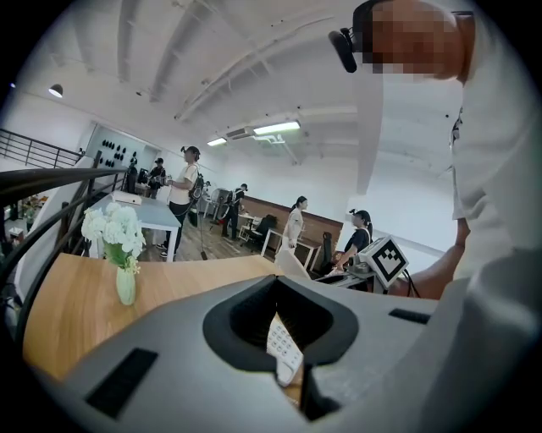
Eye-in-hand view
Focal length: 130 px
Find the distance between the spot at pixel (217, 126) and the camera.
3772 mm.
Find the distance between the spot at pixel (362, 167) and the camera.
1562 mm.
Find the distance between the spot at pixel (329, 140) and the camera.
2684 mm.
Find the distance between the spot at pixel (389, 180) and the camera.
2256 mm.
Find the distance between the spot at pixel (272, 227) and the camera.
3712 mm.
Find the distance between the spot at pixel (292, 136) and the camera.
3029 mm.
